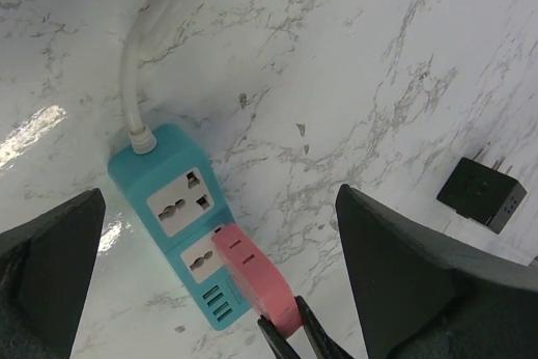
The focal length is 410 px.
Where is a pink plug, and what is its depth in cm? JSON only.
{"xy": [263, 286], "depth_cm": 20.3}
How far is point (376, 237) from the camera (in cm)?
10.7
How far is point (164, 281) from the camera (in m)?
0.29
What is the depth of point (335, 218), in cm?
37.5
